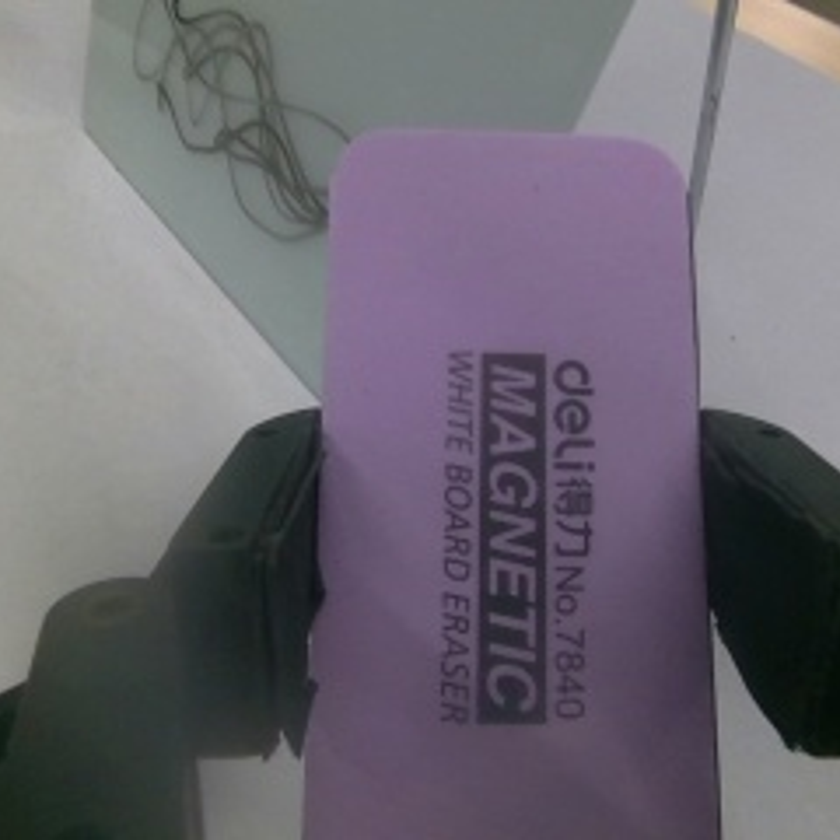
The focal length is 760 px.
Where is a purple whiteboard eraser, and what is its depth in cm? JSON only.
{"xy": [516, 705], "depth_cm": 7.7}
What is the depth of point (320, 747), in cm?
8.0
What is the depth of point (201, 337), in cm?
24.0
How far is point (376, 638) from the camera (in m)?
0.080
